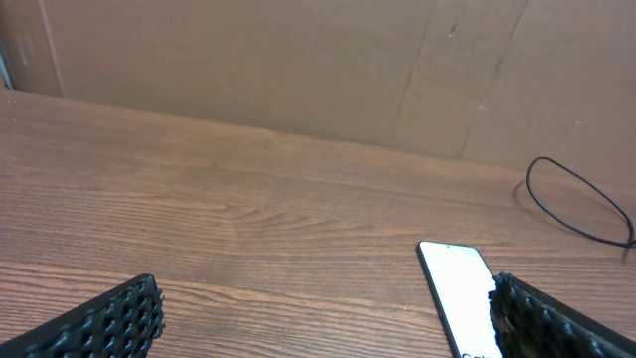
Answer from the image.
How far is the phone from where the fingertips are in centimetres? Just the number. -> 29.9
